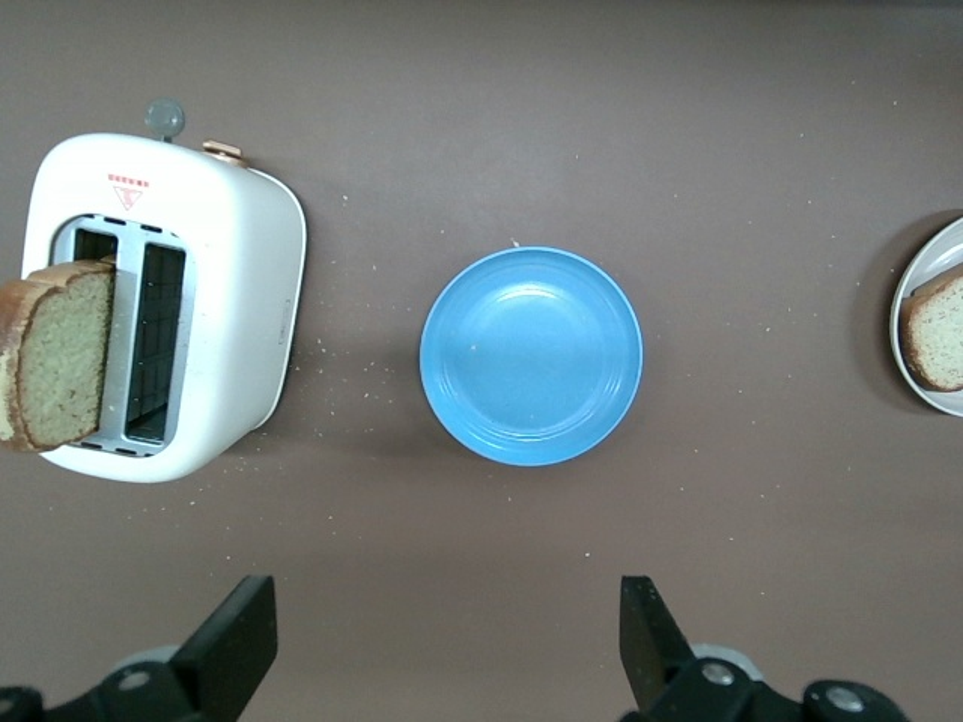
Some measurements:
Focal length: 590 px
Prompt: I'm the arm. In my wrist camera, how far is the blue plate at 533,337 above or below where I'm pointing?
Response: Up 57 millimeters

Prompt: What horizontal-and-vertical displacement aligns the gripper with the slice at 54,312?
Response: Left 225 millimeters, up 79 millimeters

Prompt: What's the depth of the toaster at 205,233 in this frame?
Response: 355 millimeters

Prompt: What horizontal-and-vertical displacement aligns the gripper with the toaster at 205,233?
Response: Left 162 millimeters, up 127 millimeters

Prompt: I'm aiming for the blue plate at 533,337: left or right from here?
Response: Right

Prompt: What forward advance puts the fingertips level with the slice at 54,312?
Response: 157 millimeters

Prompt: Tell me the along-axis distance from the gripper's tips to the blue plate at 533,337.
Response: 373 millimeters

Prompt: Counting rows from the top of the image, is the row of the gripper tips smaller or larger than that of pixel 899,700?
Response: Smaller

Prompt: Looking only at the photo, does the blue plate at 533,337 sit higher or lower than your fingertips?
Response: Higher

